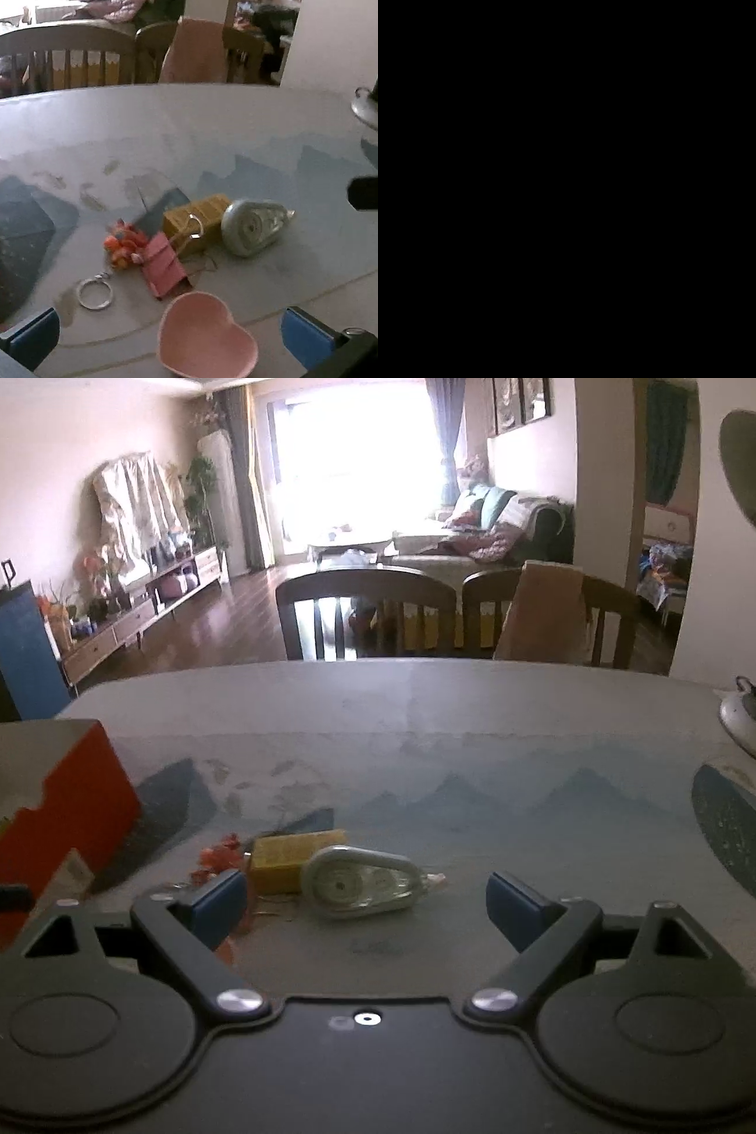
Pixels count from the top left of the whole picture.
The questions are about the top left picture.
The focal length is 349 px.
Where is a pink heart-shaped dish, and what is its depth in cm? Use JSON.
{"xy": [206, 347], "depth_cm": 24.0}
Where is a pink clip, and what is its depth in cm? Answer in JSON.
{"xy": [164, 271], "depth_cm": 28.0}
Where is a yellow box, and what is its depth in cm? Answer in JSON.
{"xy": [196, 220], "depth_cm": 30.7}
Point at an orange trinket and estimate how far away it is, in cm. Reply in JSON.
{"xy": [121, 245], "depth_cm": 30.2}
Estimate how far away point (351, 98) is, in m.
0.740
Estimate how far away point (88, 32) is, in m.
0.850
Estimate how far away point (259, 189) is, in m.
0.409
